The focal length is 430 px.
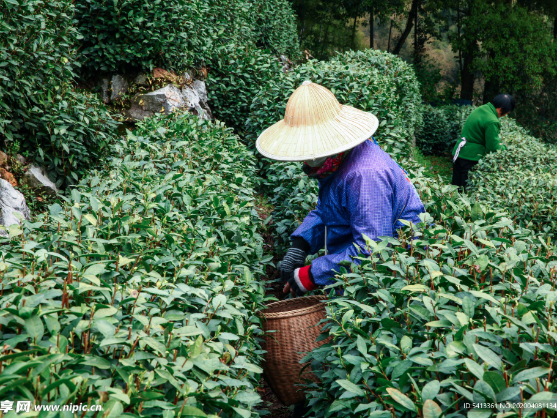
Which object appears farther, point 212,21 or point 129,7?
point 212,21

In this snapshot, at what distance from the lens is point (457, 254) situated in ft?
6.56

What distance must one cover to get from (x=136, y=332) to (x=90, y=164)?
11.9 ft

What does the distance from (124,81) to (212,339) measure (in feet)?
17.2

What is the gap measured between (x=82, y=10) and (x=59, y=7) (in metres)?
1.41

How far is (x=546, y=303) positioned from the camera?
5.01 ft

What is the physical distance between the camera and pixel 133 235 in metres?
1.91

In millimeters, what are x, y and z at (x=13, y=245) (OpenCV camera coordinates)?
(-1166, 161, 1911)

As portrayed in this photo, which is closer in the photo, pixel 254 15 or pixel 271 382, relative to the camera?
pixel 271 382

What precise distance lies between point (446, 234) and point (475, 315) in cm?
58

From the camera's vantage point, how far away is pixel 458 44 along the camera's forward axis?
55.0 feet

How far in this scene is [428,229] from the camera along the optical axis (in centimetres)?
211

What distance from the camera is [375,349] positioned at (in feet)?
5.04

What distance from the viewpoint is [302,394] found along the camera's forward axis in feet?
7.36

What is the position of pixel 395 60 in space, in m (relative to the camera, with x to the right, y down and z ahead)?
(2.36, -2.99, 8.63)

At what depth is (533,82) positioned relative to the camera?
617 inches

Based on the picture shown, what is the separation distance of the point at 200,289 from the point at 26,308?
1.87 ft

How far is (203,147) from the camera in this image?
3530mm

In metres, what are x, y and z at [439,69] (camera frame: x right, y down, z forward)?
(8.59, -7.44, 22.78)

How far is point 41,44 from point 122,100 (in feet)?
5.61

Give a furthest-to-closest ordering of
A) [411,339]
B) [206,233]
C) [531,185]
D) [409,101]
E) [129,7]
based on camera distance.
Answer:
[409,101] > [129,7] > [531,185] > [206,233] > [411,339]

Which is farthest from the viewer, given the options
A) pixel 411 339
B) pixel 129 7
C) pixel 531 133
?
pixel 531 133

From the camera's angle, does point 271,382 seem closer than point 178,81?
Yes
